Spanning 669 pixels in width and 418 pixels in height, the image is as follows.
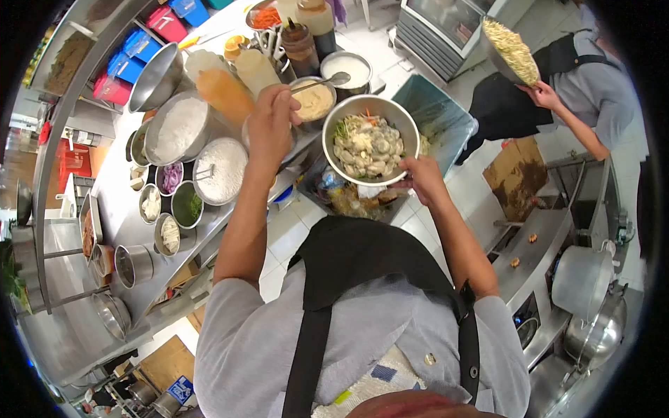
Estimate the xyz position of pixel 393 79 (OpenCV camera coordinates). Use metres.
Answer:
(0.430, -0.929, 1.311)

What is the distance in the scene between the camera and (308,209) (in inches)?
53.37

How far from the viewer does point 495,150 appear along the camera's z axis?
1276mm

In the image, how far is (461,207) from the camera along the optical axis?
1263mm

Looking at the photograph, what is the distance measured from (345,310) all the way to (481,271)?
26.3 cm

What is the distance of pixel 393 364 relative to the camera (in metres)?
0.14

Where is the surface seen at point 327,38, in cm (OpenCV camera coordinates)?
(-1.1, -39.8, 38.9)

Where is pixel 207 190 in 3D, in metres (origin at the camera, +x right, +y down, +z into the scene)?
(-0.289, -0.043, 0.431)

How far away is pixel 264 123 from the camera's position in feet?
0.87

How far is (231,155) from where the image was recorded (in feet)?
1.44

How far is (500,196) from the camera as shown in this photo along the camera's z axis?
4.119 feet

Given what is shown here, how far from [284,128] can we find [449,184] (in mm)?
1290

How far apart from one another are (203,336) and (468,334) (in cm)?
31.4

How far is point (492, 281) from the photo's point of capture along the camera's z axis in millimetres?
295

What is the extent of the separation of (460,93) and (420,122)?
0.77 m

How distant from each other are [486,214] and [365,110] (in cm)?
130.3

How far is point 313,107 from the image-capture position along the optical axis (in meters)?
0.46

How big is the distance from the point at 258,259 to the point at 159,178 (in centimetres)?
42.1
